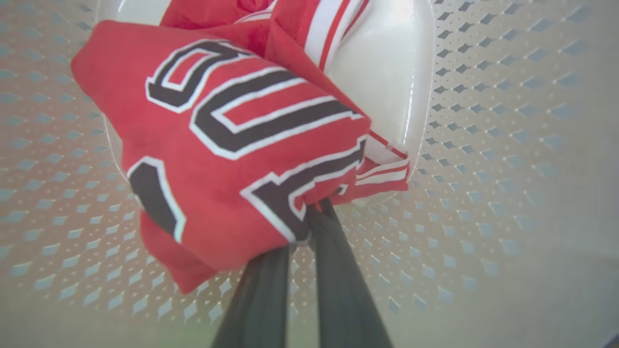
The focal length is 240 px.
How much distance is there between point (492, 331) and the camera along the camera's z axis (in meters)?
0.090

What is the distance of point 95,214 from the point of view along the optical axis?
15.3 centimetres

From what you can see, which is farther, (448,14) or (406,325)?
(448,14)

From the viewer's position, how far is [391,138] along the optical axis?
201 mm

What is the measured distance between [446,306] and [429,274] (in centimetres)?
2.0

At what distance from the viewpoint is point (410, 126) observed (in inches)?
7.65

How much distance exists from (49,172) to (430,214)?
24.5 cm

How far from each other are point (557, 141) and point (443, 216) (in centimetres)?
7.2

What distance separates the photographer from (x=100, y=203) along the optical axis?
161 mm

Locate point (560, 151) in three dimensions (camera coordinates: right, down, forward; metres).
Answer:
(0.104, -0.007, 0.093)

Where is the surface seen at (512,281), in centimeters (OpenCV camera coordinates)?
(8.8, 4.9, 9.8)

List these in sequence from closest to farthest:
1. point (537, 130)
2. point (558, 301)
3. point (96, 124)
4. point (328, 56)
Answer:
point (558, 301)
point (537, 130)
point (328, 56)
point (96, 124)

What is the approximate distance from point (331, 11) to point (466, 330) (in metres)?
0.168

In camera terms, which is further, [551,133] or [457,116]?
[457,116]

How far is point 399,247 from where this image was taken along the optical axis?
152 millimetres

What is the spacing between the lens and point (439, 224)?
0.490 ft

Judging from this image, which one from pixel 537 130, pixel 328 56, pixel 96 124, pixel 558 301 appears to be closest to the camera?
pixel 558 301

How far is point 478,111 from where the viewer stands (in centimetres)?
13.5

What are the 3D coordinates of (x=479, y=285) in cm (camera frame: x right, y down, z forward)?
(8.0, 5.5, 10.7)

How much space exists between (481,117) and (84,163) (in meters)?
0.261

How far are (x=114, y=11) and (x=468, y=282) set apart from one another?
0.291m

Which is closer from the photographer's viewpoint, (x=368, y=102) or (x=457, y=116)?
(x=457, y=116)

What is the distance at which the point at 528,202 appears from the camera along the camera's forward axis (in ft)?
0.338
